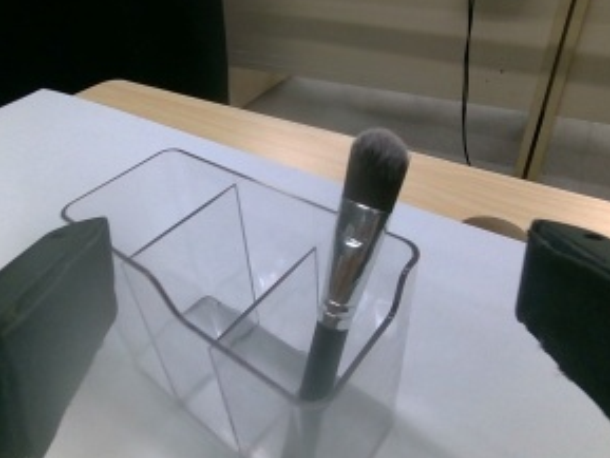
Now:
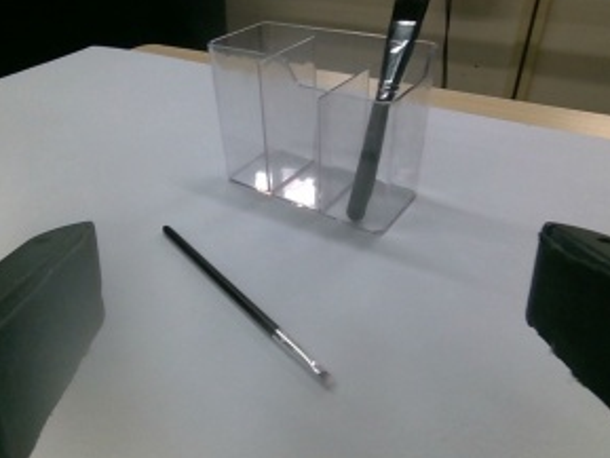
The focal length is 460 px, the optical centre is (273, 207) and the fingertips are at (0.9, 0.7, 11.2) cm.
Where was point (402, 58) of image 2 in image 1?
[358, 267]
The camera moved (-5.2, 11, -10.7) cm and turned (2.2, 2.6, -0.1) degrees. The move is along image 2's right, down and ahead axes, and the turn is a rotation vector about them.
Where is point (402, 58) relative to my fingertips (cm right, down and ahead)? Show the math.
In image 1: (358, 267)
Lens distortion: small
Without the rotation = (358, 267) rotated by (-2.2, -2.6, 0.1) degrees = (337, 285)
Disparity in y = 285 - 58 = 227 px
Pixels from centre = 285 - 207 = 78 px
Depth = (focal length * move down - pixels from centre * move ahead) / disparity = (460 * 11 - 78 * (-10.7)) / 227 = (5060 - (-834.6)) / 227 = 5894.6 / 227 = 26.0 cm
Right of the camera = (x - centre x) * depth / focal length = (402 - 273) * 26.0 / 460 = 7.3 cm
Down from the camera = (y - centre y) * depth / focal length = (58 - 207) * 26.0 / 460 = -8.4 cm
Offset = (right, down, depth) - fingertips = (7.3, -8.4, 26.0) - (0.9, 0.7, 11.2) = (6.4, -9.1, 14.8) cm
Would closing now pinch that exact spot? no
